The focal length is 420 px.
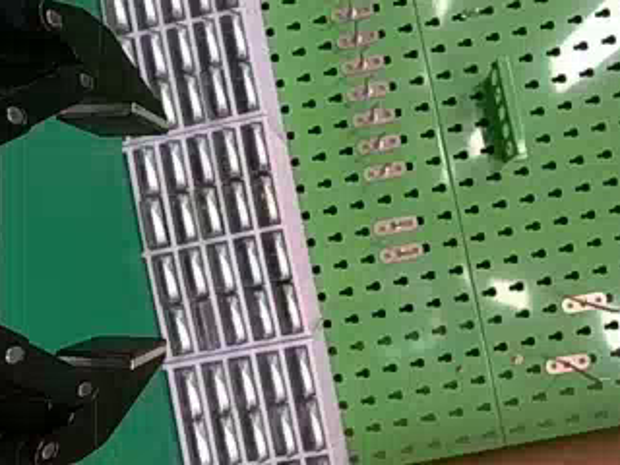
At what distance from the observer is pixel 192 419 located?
62.0 cm

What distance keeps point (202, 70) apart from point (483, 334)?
633mm

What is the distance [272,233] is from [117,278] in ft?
0.697

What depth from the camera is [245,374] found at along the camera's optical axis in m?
0.619

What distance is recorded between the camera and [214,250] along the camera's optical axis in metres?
0.630

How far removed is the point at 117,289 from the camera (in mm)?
570

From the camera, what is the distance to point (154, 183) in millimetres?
644

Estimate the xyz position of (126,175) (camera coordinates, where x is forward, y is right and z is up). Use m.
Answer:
(0.651, -0.271, 0.085)

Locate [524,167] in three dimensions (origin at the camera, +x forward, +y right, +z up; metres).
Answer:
(0.711, 0.381, 0.116)

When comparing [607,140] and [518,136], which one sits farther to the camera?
[607,140]

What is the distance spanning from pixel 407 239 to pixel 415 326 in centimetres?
15.7

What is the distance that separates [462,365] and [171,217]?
544 millimetres

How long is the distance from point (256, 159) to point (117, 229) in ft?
0.703

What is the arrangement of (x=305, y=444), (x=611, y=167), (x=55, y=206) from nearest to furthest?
(x=55, y=206), (x=305, y=444), (x=611, y=167)

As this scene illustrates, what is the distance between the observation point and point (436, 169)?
0.732m

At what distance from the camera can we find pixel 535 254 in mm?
709

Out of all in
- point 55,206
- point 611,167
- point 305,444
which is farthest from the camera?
point 611,167

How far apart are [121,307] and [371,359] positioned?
16.42 inches

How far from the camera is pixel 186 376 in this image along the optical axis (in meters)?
0.629

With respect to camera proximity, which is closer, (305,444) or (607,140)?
(305,444)

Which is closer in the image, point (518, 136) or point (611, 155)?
point (518, 136)

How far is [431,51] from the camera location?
2.427ft

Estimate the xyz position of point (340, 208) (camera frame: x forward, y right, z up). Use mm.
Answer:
(758, 56, 44)
